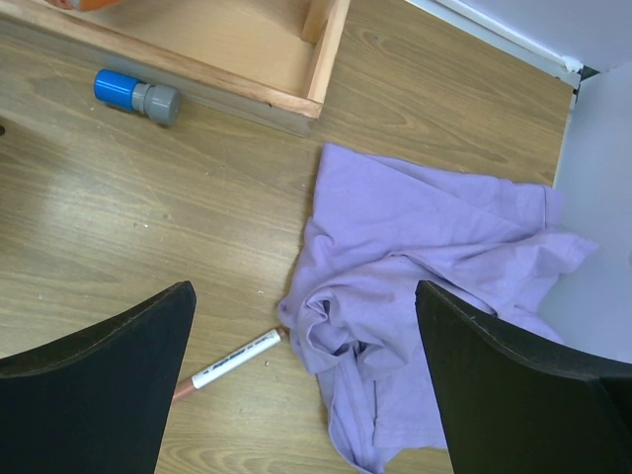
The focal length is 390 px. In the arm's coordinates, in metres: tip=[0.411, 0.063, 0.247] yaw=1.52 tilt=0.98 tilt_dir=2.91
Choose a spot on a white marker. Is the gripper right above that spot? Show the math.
White marker: pixel (277, 335)
Going straight down, the gripper lands at: (249, 280)
Gap right in the picture ≈ 0.027 m
Gap up in the picture ≈ -0.052 m
Picture right, in the arm's axes = (cos(yaw), sin(yaw)) = (cos(1.52), sin(1.52)) = (0.051, 0.999)
Picture up, in the arm's axes = (-sin(yaw), cos(yaw)) = (-0.999, 0.051)
Move = gap right · picture right + gap up · picture up = 0.027 · (0.051, 0.999) + (-0.052) · (-0.999, 0.051) = (0.053, 0.024) m
Goal = tip + move = (0.411, 0.063) + (0.053, 0.024) = (0.464, 0.087) m
Distance to move = √(0.053² + 0.024²) = 0.058 m
Lined up (within 0.02 m)? 0.058 ≥ 0.02, so no
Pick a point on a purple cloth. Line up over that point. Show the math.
Purple cloth: pixel (393, 224)
Going straight down, the gripper lands at: (249, 280)
Gap right in the picture ≈ 0.142 m
Gap up in the picture ≈ 0.054 m
Picture right, in the arm's axes = (cos(yaw), sin(yaw)) = (cos(1.52), sin(1.52)) = (0.051, 0.999)
Picture up, in the arm's axes = (-sin(yaw), cos(yaw)) = (-0.999, 0.051)
Move = gap right · picture right + gap up · picture up = 0.142 · (0.051, 0.999) + 0.054 · (-0.999, 0.051) = (-0.047, 0.145) m
Goal = tip + move = (0.411, 0.063) + (-0.047, 0.145) = (0.364, 0.208) m
Distance to move = √((-0.047)² + 0.145²) = 0.152 m
Lined up before moving (within 0.02 m)? 0.152 ≥ 0.02, so no
